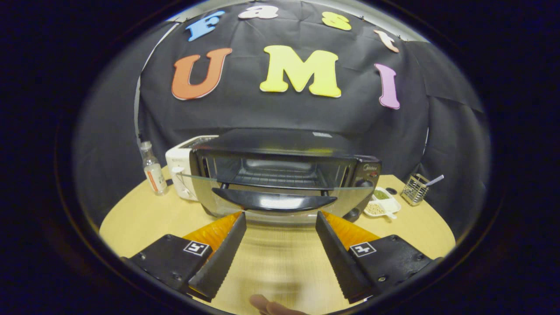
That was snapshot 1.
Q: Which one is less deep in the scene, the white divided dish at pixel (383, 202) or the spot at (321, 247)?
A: Pretty sure it's the spot at (321, 247).
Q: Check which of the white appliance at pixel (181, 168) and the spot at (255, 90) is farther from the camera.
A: The spot at (255, 90) sits farther back.
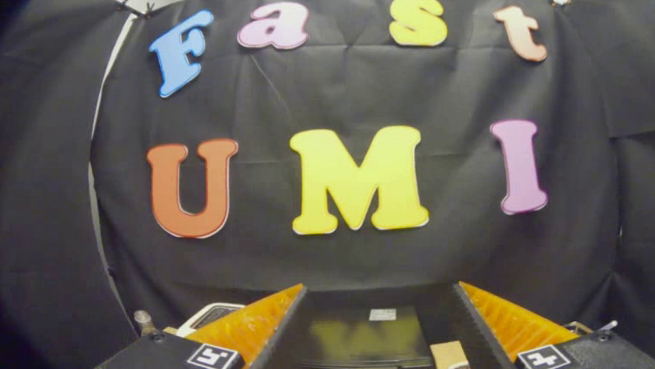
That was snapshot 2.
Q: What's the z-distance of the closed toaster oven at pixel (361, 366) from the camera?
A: Close to 311 millimetres.
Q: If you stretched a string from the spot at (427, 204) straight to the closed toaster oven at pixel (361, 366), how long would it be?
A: I'd say 484 millimetres.
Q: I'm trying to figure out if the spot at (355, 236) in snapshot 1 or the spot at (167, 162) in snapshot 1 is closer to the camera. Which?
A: Looks like the spot at (355, 236) in snapshot 1.
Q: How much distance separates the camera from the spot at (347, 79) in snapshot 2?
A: Roughly 723 millimetres.
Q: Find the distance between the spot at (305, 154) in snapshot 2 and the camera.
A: 718 millimetres or so.
